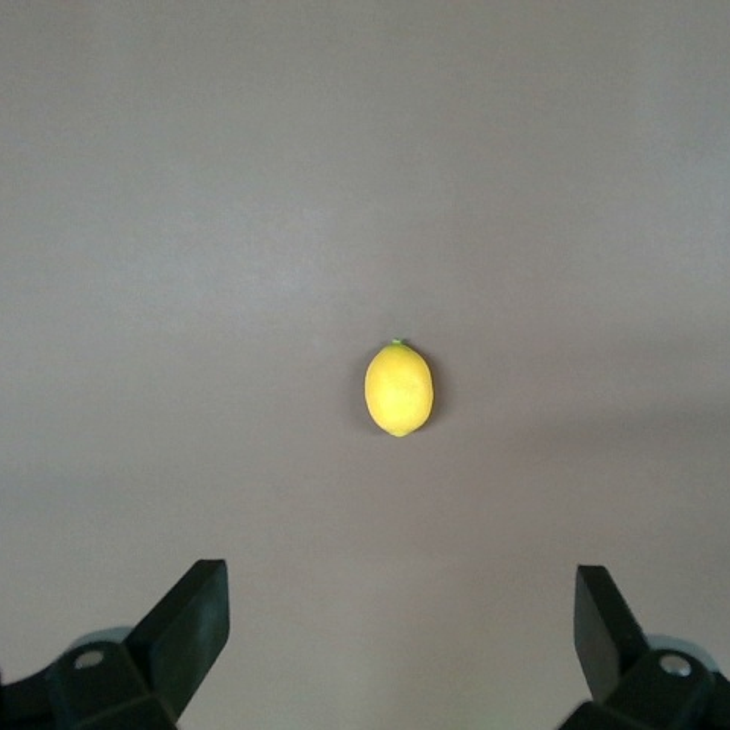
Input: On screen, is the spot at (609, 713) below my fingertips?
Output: Yes
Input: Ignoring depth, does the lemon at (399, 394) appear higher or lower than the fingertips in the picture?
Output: Higher
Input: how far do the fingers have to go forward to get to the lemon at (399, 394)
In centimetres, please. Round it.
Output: Approximately 39 centimetres
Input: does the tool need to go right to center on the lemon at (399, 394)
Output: No
